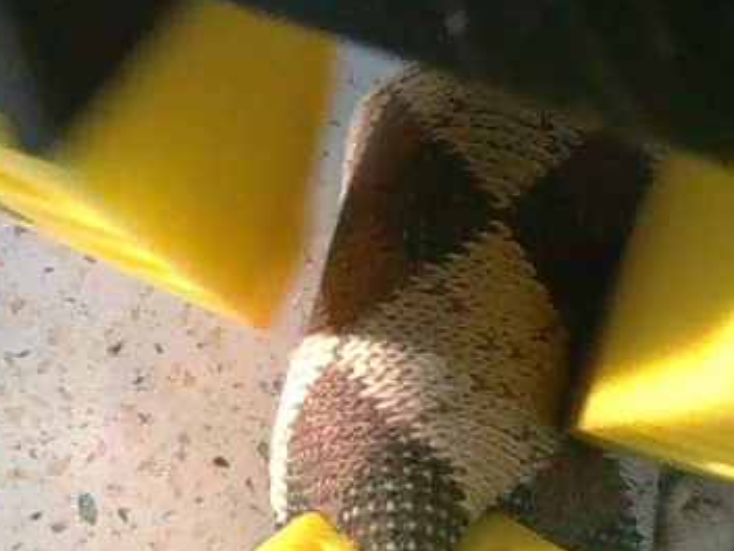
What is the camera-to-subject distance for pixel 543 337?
0.304 feet

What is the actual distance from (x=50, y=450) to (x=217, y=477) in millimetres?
25

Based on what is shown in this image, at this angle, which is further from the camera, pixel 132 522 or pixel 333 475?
pixel 132 522

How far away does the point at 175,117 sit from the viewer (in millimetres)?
67

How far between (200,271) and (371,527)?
0.031 m

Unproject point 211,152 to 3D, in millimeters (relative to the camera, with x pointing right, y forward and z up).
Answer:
(-14, 75, 11)

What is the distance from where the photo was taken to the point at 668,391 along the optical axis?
6.6cm

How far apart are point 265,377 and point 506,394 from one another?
0.053m

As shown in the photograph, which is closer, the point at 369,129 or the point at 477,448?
the point at 477,448

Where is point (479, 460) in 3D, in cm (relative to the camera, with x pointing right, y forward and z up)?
(1.2, 8.5, -1.9)

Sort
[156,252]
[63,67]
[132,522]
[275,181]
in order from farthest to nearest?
[132,522] > [275,181] > [156,252] > [63,67]

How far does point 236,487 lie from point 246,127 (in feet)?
0.211

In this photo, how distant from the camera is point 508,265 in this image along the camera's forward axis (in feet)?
0.302

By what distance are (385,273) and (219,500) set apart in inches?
2.04

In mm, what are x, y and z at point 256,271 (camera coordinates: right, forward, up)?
(-13, 98, 0)

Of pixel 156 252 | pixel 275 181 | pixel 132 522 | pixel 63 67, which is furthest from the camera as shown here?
pixel 132 522

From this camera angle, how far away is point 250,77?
0.257 feet

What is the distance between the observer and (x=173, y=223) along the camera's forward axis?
0.240 ft

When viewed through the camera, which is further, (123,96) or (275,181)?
(275,181)

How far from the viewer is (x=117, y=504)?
0.401 ft

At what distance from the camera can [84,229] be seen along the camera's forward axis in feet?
0.235

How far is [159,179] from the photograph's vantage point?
0.223 feet
